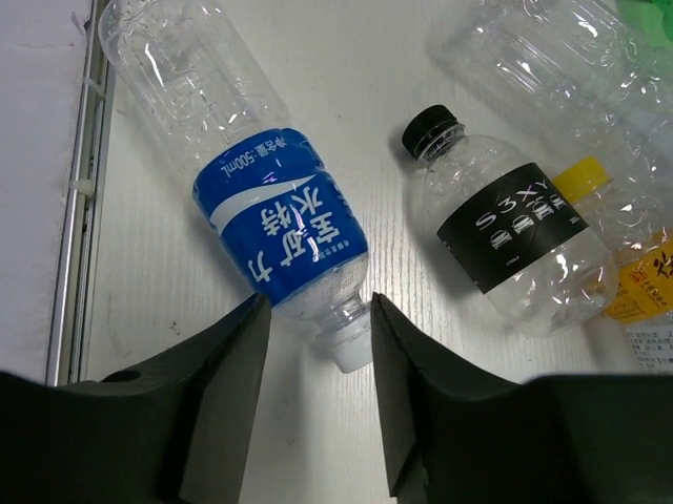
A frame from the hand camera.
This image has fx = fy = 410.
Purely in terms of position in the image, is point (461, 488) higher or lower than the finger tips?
Lower.
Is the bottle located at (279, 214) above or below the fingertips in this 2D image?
Above.
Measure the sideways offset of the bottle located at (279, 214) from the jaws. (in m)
0.019 m left.
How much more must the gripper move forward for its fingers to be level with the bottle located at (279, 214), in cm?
4.4 cm.
